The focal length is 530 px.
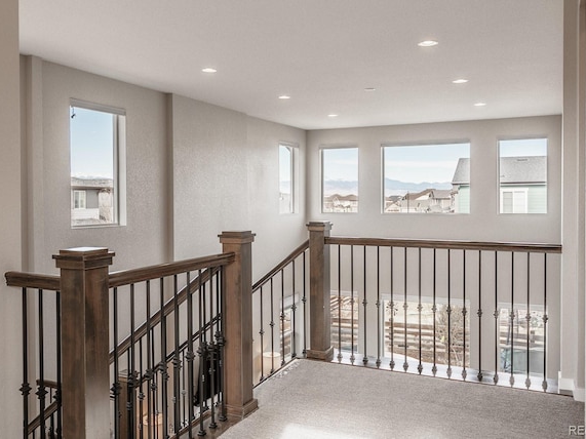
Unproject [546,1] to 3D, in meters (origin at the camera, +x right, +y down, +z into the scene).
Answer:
(1.63, -1.41, 3.39)

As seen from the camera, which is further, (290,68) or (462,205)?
(462,205)

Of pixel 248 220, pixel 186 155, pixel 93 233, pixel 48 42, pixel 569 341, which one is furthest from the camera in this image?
pixel 248 220

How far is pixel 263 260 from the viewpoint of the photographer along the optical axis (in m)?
8.26

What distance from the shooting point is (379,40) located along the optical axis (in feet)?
13.7

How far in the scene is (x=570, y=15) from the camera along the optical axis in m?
3.38

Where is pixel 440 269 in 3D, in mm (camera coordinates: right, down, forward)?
(2459, 828, 8790)

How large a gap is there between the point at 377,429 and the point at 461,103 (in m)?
5.04

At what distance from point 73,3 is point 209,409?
2712 mm

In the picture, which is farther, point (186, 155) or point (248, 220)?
point (248, 220)

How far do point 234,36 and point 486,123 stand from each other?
5.50 meters

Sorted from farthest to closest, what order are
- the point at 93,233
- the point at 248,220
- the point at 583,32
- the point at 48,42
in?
the point at 248,220
the point at 93,233
the point at 48,42
the point at 583,32

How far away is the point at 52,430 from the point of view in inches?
120

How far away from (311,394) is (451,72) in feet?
11.2

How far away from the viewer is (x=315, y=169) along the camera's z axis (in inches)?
384

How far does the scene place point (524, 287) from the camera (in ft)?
26.8

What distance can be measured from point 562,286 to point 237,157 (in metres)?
5.07

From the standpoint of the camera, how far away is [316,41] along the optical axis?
4.22m

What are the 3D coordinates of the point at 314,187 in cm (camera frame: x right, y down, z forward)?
(40, -59, 977)

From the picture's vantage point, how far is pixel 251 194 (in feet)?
26.5

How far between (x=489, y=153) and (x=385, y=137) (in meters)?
1.73

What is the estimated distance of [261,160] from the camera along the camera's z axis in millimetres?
8328

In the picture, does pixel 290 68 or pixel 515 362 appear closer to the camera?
pixel 290 68
